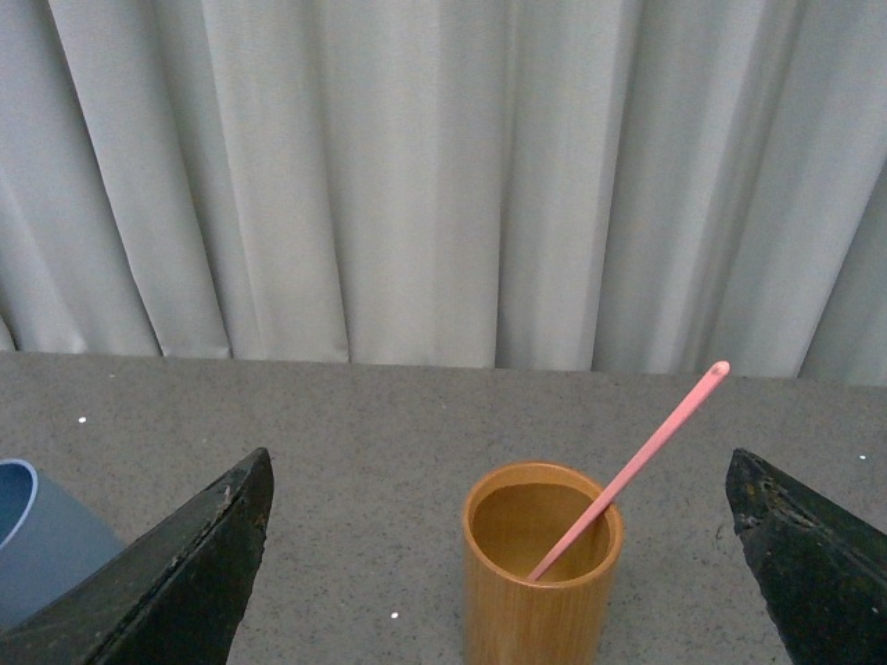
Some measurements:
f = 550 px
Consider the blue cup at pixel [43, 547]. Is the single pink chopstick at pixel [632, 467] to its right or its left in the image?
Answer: right
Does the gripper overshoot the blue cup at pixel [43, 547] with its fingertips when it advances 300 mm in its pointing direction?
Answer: yes
